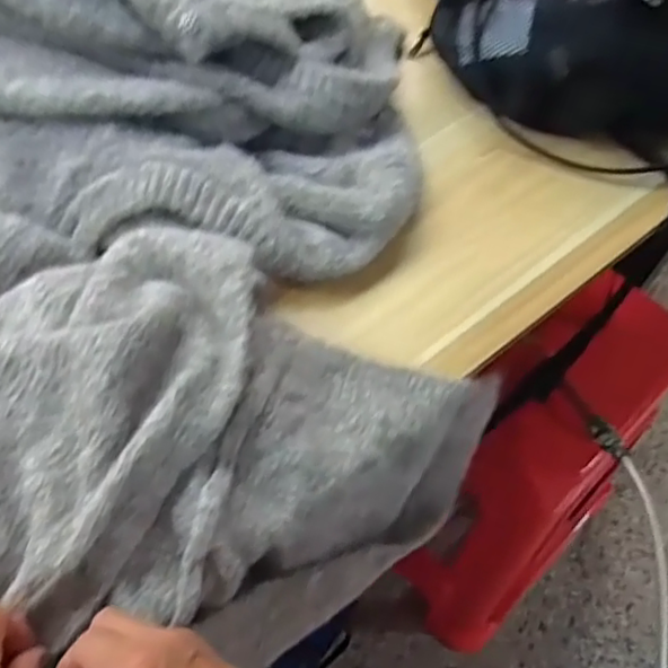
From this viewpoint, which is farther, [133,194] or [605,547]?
[605,547]

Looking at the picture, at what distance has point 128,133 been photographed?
1.833ft

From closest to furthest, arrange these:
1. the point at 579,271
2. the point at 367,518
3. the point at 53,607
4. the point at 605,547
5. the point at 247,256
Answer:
the point at 53,607, the point at 247,256, the point at 367,518, the point at 579,271, the point at 605,547

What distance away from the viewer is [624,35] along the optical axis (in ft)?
2.117

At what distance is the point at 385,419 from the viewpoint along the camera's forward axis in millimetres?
512

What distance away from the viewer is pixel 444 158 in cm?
67.3

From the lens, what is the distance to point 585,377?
0.798 m

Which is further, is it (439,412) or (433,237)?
(433,237)

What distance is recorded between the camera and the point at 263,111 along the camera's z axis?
1.969ft

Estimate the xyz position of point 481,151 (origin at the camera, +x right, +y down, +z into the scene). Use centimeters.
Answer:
(13.5, -16.4, 66.9)

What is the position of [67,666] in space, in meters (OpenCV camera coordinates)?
(-0.148, 0.184, 0.374)

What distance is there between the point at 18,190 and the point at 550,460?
0.568 m

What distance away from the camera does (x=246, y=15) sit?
59.2cm

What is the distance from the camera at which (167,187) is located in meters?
0.544

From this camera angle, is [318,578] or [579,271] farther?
[579,271]

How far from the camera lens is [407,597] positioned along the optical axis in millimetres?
1096

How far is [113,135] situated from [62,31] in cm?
7.9

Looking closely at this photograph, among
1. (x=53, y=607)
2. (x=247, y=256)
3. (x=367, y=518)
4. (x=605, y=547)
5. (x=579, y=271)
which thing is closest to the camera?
(x=53, y=607)

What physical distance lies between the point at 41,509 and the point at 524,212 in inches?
17.91

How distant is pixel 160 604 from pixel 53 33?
42.2 cm

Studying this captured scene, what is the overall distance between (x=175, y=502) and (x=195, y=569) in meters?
0.045

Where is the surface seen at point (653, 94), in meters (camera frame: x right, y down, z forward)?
(0.288, -0.212, 0.659)

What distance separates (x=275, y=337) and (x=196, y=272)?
0.072m
